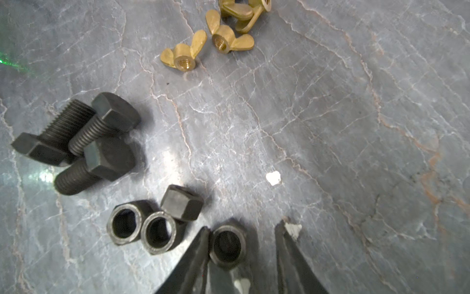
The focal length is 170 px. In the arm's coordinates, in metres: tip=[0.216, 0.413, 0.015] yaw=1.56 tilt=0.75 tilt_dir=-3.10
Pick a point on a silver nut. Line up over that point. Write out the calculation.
Silver nut: at (162, 235)
Where the gripper would land: (238, 238)
Offset right in the picture ≈ -0.047 m
Offset up in the picture ≈ -0.001 m
Picture right, in the arm's axes = (cos(yaw), sin(yaw)) = (cos(1.56), sin(1.56)) = (0.011, 1.000)
Picture up, in the arm's axes = (-sin(yaw), cos(yaw)) = (-1.000, 0.011)
Move = offset right × picture right + offset up × picture up = -0.047 × (0.011, 1.000) + (-0.001) × (-1.000, 0.011) = (0.000, -0.047) m
Target = tip + move = (0.216, 0.413) + (0.000, -0.047) = (0.216, 0.366) m
Distance to move = √(0.000² + (-0.047)²) = 0.047 m
Lined up before moving (within 0.02 m)? 0.047 ≥ 0.02, so no
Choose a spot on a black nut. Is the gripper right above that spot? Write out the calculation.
Black nut: at (182, 204)
Where the gripper would land: (238, 238)
Offset right in the picture ≈ -0.029 m
Offset up in the picture ≈ 0.018 m
Picture right, in the arm's axes = (cos(yaw), sin(yaw)) = (cos(1.56), sin(1.56)) = (0.011, 1.000)
Picture up, in the arm's axes = (-sin(yaw), cos(yaw)) = (-1.000, 0.011)
Move = offset right × picture right + offset up × picture up = -0.029 × (0.011, 1.000) + 0.018 × (-1.000, 0.011) = (-0.018, -0.029) m
Target = tip + move = (0.216, 0.413) + (-0.018, -0.029) = (0.198, 0.384) m
Distance to move = √((-0.018)² + (-0.029)²) = 0.034 m
Lined up (within 0.02 m)? 0.034 ≥ 0.02, so no
